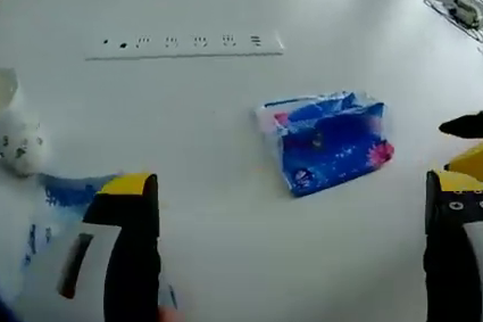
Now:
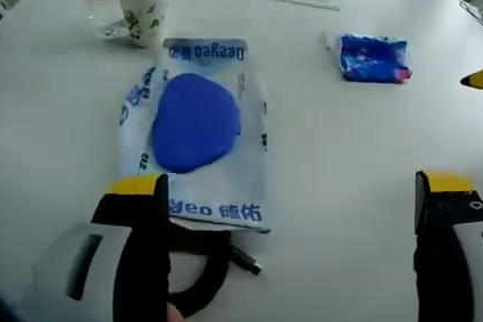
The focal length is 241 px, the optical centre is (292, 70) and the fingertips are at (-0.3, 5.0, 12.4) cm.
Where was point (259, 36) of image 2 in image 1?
[168, 132]
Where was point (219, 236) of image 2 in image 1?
out of view
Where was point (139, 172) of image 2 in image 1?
out of view
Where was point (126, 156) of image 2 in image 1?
out of view
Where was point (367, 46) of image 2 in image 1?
[326, 127]
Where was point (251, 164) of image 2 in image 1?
out of view
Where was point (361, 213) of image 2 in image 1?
out of view
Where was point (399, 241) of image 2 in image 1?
out of view
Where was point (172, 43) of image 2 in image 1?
[46, 182]
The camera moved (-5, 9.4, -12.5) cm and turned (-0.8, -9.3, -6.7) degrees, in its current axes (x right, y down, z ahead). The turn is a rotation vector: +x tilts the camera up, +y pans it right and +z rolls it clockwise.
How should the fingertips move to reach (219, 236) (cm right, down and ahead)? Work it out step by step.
Same point in image 1: out of view, so can't triangulate
Depth by eye ≈ 13.0 cm
Right of the camera ≈ -4.9 cm
Down from the camera ≈ 11.3 cm
Offset = (right, down, depth) - fingertips = (-4.9, 11.3, 13.0) - (-0.3, 5.0, 12.4) = (-4.6, 6.3, 0.6) cm
Would the fingertips close on that exact spot? no
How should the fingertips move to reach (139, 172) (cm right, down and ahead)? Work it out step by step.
Same point in image 1: out of view, so can't triangulate
Depth by eye ≈ 13.3 cm
Right of the camera ≈ -10.8 cm
Down from the camera ≈ 7.2 cm
Offset = (right, down, depth) - fingertips = (-10.8, 7.2, 13.3) - (-0.3, 5.0, 12.4) = (-10.5, 2.2, 0.9) cm
Would the fingertips close on that exact spot? no
